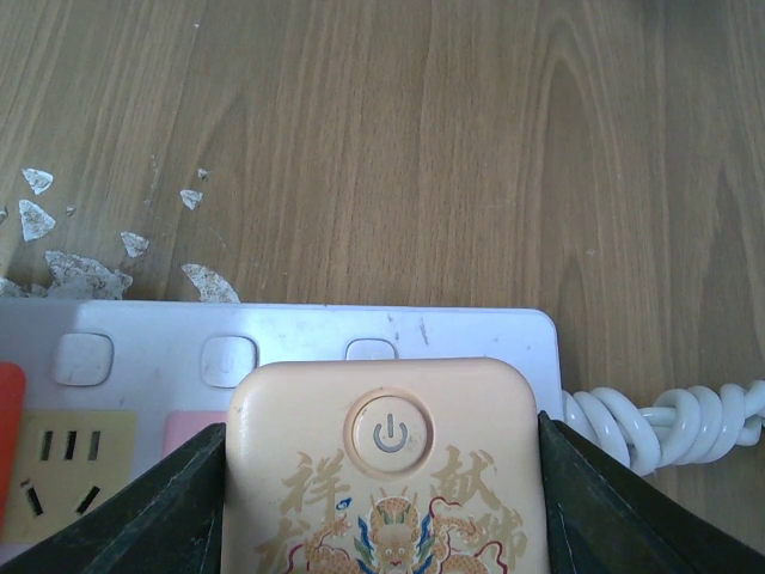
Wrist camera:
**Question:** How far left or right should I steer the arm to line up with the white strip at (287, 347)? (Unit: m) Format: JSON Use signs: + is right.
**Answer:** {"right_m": -0.030}

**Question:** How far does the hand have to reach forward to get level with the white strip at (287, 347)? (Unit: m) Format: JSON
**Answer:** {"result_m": 0.048}

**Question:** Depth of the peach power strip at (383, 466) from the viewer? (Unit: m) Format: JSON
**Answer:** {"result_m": 0.078}

